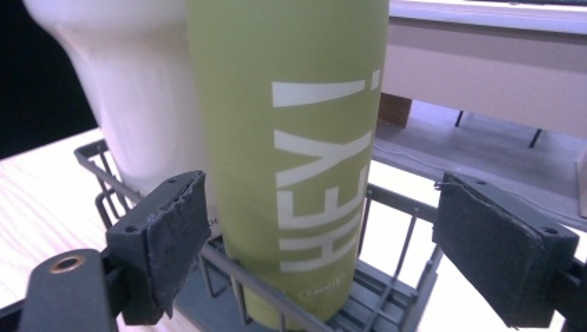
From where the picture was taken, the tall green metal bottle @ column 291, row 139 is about 9.5 cm away.
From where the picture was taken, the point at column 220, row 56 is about 9.0 cm away.
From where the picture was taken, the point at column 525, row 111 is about 128.9 cm away.
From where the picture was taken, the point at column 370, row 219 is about 30.1 cm away.
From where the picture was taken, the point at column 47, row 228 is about 28.5 cm away.
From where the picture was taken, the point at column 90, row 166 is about 19.5 cm away.
